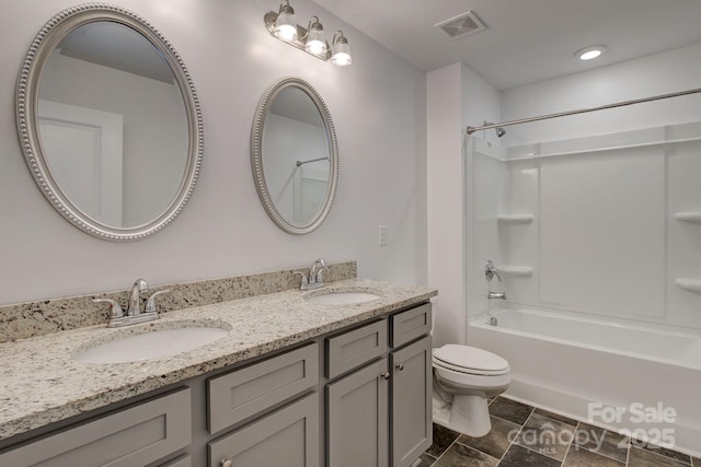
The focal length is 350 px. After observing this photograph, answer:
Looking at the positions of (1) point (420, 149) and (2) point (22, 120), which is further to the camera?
(1) point (420, 149)

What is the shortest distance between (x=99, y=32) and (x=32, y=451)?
1220 mm

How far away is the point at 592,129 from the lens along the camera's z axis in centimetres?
282

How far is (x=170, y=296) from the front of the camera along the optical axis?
1306 mm

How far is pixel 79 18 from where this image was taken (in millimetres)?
1131

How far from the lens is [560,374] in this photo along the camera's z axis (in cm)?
226

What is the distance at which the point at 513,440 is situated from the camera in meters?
1.97

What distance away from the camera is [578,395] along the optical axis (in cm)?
219

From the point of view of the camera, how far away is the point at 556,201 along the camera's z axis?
9.63ft

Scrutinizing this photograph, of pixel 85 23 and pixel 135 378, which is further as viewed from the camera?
pixel 85 23

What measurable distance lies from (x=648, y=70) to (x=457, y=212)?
1.71 meters

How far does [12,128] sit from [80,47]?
34 centimetres

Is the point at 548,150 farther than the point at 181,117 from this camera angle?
Yes

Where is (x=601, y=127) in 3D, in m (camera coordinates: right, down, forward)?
(1.97, -0.83, 2.78)

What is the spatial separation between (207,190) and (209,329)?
1.85ft

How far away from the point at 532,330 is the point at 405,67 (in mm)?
2326

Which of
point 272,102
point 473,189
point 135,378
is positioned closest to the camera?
point 135,378

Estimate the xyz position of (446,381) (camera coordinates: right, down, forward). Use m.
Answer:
(0.56, 0.86, 2.06)

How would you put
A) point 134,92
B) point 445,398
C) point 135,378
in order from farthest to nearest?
1. point 445,398
2. point 134,92
3. point 135,378

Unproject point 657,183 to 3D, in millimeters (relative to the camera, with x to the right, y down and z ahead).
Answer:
(2169, -356, 2506)

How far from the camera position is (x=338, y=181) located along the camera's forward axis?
2.02 meters

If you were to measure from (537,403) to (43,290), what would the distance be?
267 centimetres

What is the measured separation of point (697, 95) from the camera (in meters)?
2.42
